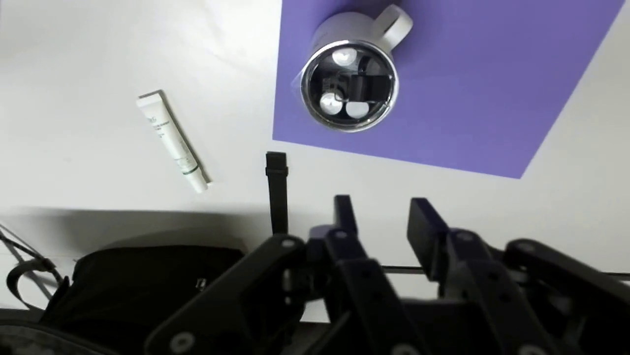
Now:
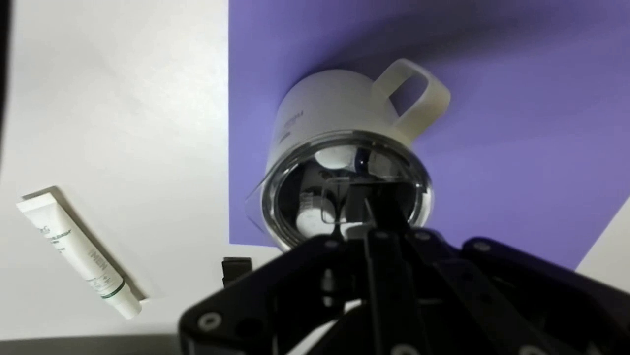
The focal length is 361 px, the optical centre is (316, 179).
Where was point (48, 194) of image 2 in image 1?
[156, 94]
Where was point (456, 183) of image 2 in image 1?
[432, 99]
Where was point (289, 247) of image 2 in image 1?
[315, 116]
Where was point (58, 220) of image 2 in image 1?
[162, 113]
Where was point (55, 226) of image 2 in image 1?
[159, 117]
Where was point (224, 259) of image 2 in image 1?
[267, 152]
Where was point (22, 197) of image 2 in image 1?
[139, 96]
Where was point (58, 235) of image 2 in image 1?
[161, 124]
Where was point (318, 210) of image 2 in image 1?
[332, 94]
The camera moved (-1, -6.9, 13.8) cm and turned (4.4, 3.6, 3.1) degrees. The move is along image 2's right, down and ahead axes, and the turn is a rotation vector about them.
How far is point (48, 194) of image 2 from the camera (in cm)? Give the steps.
In image 1: (156, 94)
Lens distortion: small
Corrected for the turn = (156, 94) rotated by (-4.4, -3.6, -3.1) degrees = (127, 130)
Disparity in x = 127 - 48 = 79 px
Pixels from centre = 127 - 316 = -189 px
Depth = (focal length × move right - pixels from centre × move ahead) / disparity = (361 × (-1) - (-189) × 13.8) / 79 = (-361 - (-2608.2)) / 79 = 2247.2 / 79 = 28.4 cm
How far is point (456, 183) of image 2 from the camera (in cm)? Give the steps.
In image 1: (432, 99)
Lens distortion: small
Corrected for the turn = (432, 99) rotated by (-4.4, -3.6, -3.1) degrees = (402, 123)
Disparity in y = 123 - 183 = -60 px
Pixels from centre = 123 - 179 = -56 px
Depth = (focal length × move down - pixels from centre × move ahead) / disparity = (361 × (-6.9) - (-56) × 13.8) / (-60) = (-2490.9 - (-772.8)) / (-60) = -1718.1 / (-60) = 28.6 cm
